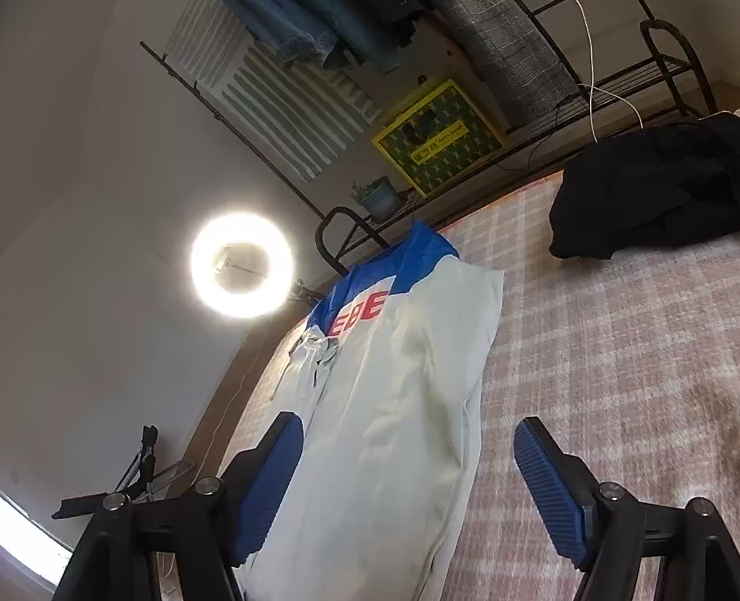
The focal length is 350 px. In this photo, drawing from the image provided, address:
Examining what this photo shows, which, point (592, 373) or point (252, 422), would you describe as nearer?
point (592, 373)

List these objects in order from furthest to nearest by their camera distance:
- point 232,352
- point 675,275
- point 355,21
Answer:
point 232,352, point 355,21, point 675,275

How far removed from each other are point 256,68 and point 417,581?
136.4 cm

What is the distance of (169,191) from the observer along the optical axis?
214.1 centimetres

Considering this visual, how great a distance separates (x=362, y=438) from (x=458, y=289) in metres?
0.20

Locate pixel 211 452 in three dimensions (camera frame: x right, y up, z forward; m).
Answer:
(-1.032, -0.940, 1.929)

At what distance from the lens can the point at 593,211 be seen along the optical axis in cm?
29.4

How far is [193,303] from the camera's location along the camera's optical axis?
291.5 cm

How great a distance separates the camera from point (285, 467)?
9.4 centimetres

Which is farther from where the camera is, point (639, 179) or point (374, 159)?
point (374, 159)

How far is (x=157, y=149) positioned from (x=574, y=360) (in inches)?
99.89

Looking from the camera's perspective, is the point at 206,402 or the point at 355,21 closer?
the point at 355,21

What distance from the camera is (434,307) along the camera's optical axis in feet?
1.34

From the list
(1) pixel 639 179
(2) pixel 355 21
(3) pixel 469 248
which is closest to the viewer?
(1) pixel 639 179

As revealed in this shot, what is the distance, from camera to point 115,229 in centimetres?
253.9

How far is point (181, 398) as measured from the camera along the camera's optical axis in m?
2.56

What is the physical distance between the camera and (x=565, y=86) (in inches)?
27.08

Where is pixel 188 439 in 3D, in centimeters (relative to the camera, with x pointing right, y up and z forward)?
(-152.6, -110.7, 246.8)

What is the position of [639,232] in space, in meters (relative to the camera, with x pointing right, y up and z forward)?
(0.242, 0.067, 0.247)

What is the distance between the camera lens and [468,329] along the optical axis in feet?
1.09

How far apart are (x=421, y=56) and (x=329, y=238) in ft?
2.83

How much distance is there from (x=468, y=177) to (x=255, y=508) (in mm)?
1108

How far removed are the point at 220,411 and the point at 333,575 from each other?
2341 millimetres
